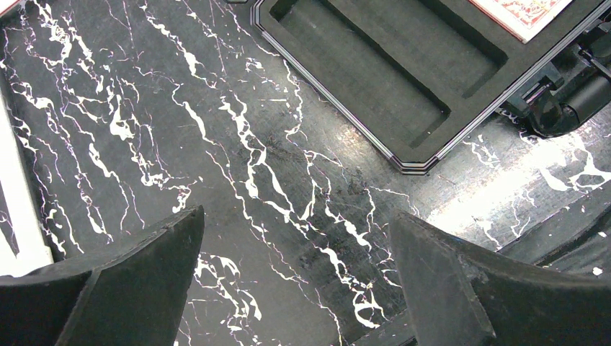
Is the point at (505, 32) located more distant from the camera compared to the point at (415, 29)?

No.

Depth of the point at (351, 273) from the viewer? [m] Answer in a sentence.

Seen from the camera, the point at (351, 273) lies at a depth of 0.304 m.

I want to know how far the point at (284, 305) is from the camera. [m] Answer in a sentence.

The estimated depth of the point at (284, 305) from the camera is 0.324 m.

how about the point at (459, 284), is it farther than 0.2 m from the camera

No.

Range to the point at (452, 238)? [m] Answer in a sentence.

The point at (452, 238) is at a depth of 0.103 m.

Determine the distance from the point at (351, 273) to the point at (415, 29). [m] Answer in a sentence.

As the crow flies, the point at (351, 273) to the point at (415, 29) is 0.226 m.

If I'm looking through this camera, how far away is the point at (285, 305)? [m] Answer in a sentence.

Measured from the camera, the point at (285, 305) is 0.323 m away.

